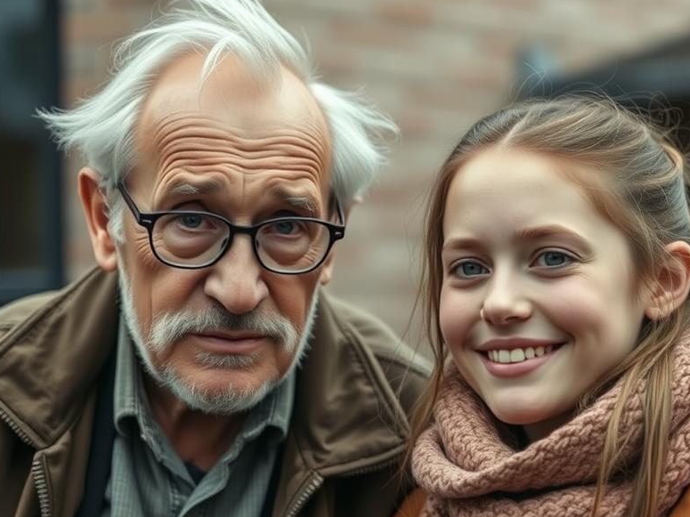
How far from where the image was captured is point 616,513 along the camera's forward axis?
6.57 feet

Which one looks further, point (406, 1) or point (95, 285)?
point (406, 1)

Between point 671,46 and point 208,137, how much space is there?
14.3 feet

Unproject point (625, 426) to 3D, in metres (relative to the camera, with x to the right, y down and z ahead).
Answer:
(0.42, 0.25, 2.04)

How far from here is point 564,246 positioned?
215cm

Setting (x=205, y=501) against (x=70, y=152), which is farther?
(x=70, y=152)

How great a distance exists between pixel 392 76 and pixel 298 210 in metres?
3.19

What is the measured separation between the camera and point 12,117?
550 cm

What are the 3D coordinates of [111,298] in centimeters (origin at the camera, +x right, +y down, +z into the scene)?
(-47, 8, 276)

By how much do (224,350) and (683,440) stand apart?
2.86 ft

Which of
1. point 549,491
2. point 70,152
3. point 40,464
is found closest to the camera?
point 549,491

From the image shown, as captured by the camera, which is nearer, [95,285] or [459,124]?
[95,285]

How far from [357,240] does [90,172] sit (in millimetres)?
2750

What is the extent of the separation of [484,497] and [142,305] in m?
0.79

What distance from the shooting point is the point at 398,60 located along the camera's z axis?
18.6 feet

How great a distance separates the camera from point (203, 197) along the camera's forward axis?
2.46m

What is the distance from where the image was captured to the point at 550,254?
2162 mm

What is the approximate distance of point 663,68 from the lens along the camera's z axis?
5.60 m

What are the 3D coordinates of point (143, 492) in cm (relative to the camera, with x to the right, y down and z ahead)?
(-38, 44, 259)

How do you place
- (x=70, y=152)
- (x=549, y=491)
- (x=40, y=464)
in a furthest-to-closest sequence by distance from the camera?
(x=70, y=152), (x=40, y=464), (x=549, y=491)

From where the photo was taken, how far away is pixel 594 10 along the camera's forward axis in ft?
22.0

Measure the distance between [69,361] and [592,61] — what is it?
4.50m

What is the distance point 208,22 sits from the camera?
264 cm
